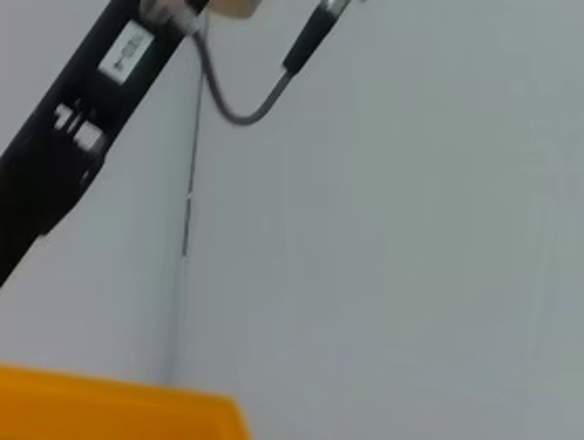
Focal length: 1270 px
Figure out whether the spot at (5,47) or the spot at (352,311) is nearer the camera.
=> The spot at (5,47)
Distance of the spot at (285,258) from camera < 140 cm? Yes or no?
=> Yes
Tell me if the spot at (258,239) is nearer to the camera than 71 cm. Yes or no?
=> No
